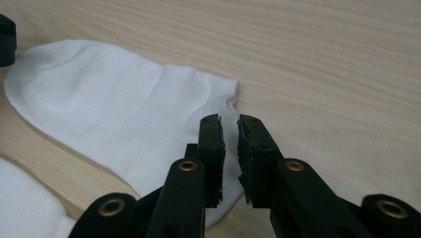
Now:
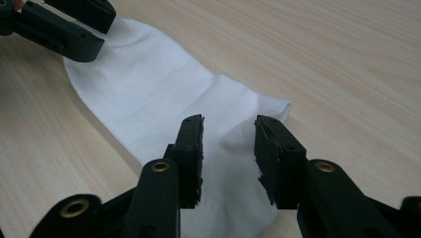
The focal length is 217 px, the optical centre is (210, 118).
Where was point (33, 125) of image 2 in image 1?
out of view
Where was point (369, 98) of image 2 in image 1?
hidden
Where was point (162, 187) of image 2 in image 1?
on the gripper
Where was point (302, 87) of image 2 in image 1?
hidden
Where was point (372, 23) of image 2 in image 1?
[266, 54]
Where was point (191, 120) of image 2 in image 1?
on the gripper
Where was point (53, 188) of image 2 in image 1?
out of view
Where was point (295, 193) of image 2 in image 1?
on the gripper
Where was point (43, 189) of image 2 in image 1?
out of view
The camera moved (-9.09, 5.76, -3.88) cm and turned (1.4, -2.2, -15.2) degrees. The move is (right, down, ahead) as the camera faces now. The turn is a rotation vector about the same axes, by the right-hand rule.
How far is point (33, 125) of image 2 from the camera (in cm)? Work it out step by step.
Same point in image 1: out of view, so can't triangulate
Depth ≈ 14.5 cm
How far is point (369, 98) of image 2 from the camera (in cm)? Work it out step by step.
Same point in image 1: hidden, so can't triangulate
Depth ≈ 15.4 cm
